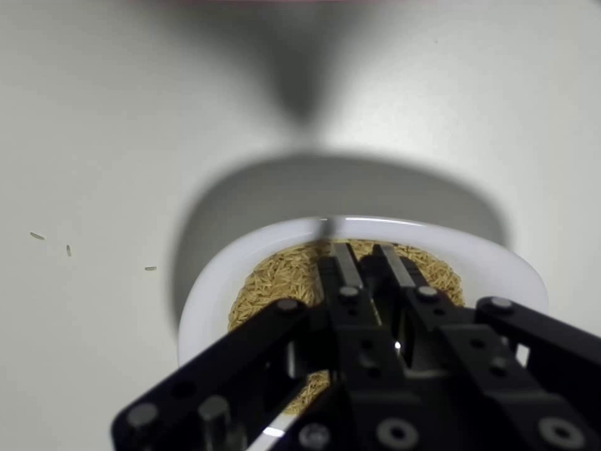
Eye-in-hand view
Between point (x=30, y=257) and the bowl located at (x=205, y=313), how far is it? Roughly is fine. about 12 cm
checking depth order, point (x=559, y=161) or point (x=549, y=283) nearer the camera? point (x=559, y=161)
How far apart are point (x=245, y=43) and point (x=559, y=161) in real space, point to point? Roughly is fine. about 17 cm
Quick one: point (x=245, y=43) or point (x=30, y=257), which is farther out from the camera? point (x=30, y=257)
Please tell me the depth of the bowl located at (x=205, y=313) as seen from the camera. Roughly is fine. about 24 cm
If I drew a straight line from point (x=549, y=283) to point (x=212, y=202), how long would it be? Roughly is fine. about 22 cm
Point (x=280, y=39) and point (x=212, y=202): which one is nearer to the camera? point (x=280, y=39)
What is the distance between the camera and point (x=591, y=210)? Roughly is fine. about 25 cm
